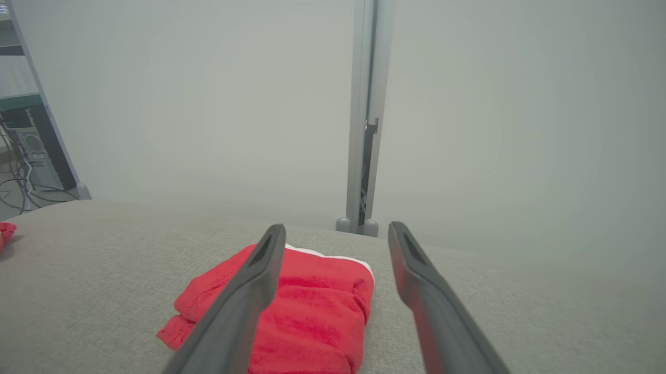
What's the depth of the spot at (582, 346) in this frame, in metres?
=> About 0.223m.
Say the depth of the spot at (351, 159). Give it in metres.
=> About 0.615m.
Length of the straight line joining the spot at (582, 346) and the spot at (548, 158), in metres?
=> About 0.424m.
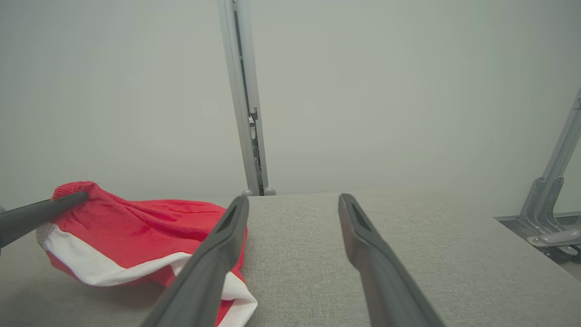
What's the depth of the spot at (122, 95) in this frame, in metres?
=> About 0.610m.
Say the depth of the spot at (537, 157). Give it in metres.
=> About 0.686m.
Length of the straight line joining the spot at (115, 66) and the spot at (418, 138), in metres?
=> About 0.875m.
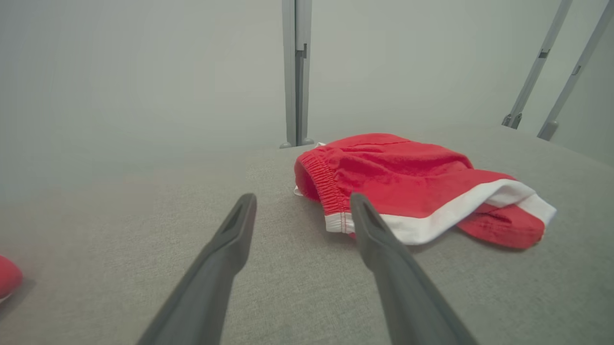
What's the depth of the spot at (440, 137) in this frame, in metres?
=> About 0.457m.
Say the depth of the spot at (108, 285). Give it in metres.
=> About 0.186m.
Length of the straight line joining the spot at (527, 162) and the spot at (297, 23), in metres?
=> About 0.557m.
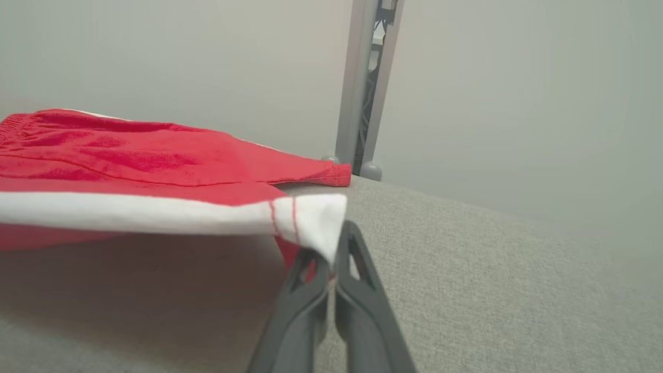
What's the depth of the spot at (172, 213) in this frame, in metres?
=> About 0.096m.
Say the depth of the spot at (59, 7). Give it in metres.
=> About 0.666m.
Length of the straight line joining the spot at (268, 131) and the spot at (172, 213), in metres?
=> About 0.585m.
